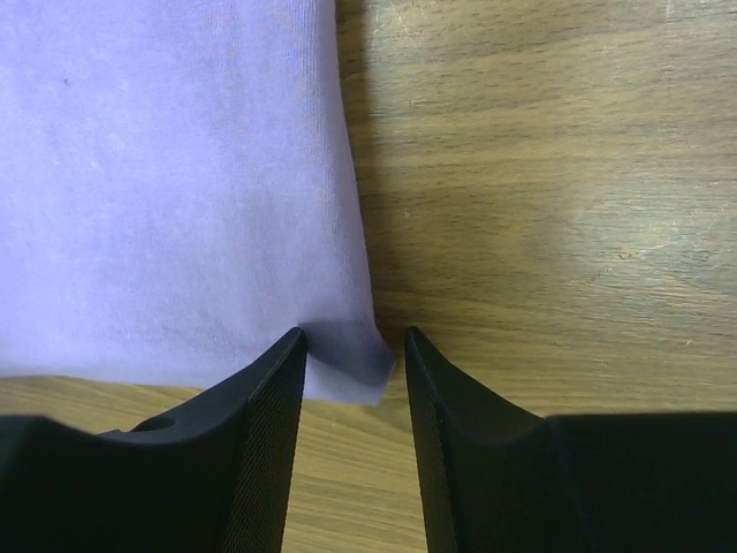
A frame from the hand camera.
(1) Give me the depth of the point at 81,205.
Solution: Estimated at 5.7 inches.
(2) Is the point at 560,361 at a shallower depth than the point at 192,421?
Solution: No.
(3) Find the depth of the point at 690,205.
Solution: That's 4.4 inches.
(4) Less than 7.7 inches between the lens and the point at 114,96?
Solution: Yes.
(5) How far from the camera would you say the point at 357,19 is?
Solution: Roughly 4.5 inches from the viewpoint.
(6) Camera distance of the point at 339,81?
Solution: Maybe 4.4 inches.
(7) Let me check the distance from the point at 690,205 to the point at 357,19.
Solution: About 3.8 inches, straight-line.
